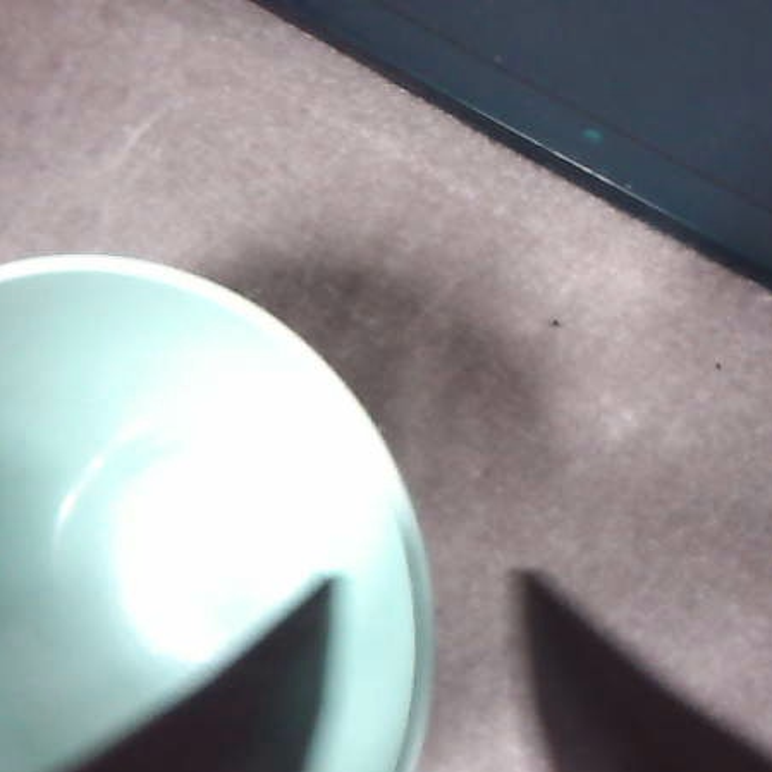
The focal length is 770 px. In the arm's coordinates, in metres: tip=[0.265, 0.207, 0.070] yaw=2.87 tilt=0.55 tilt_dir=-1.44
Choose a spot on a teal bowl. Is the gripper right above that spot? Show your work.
Teal bowl: at (119, 468)
Where the gripper would land: (431, 596)
Error right in the image ≈ -0.076 m
Error up in the image ≈ 0.022 m
Image right, in the arm's axes = (cos(yaw), sin(yaw)) = (cos(2.87), sin(2.87)) = (-0.963, 0.268)
Image up, in the arm's axes = (-sin(yaw), cos(yaw)) = (-0.268, -0.963)
Move = error right × image right + error up × image up = -0.076 × (-0.963, 0.268) + 0.022 × (-0.268, -0.963) = (0.067, -0.042) m
Target = tip + move = (0.265, 0.207) + (0.067, -0.042) = (0.332, 0.165) m
Distance to move = √(0.067² + (-0.042)²) = 0.079 m
Lined up (within 0.02 m)? 0.079 ≥ 0.02, so no
